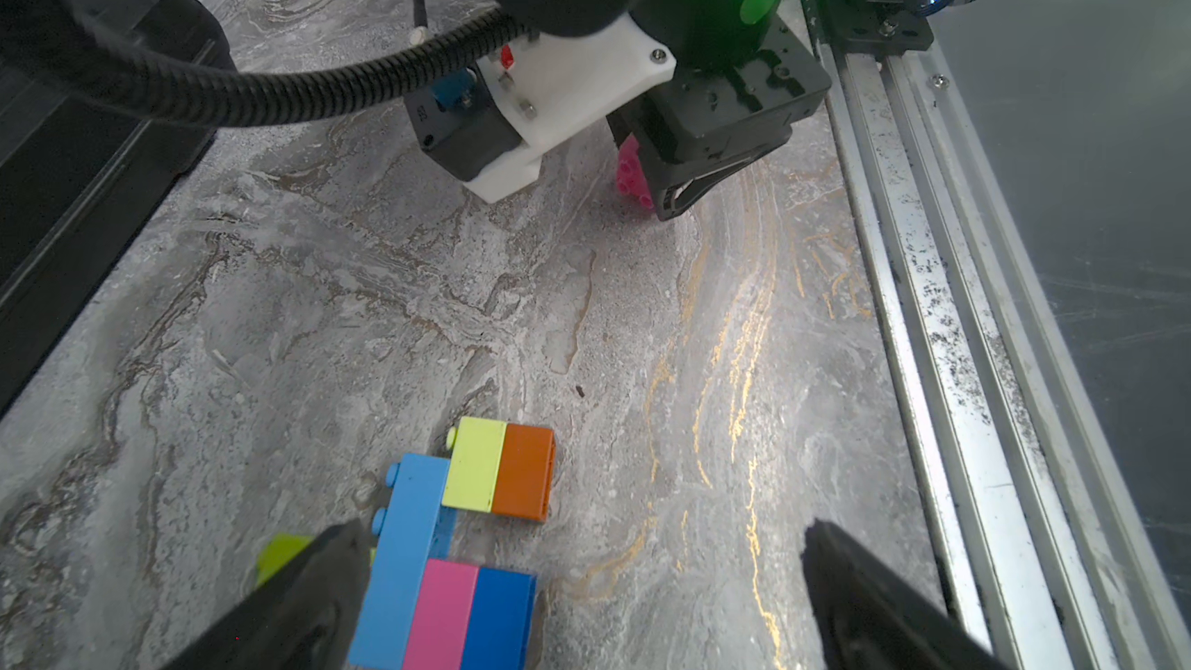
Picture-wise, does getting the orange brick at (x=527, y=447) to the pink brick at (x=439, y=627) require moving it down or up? down
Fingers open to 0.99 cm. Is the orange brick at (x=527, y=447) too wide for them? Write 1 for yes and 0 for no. 1
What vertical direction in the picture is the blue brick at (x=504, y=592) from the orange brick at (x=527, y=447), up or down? down
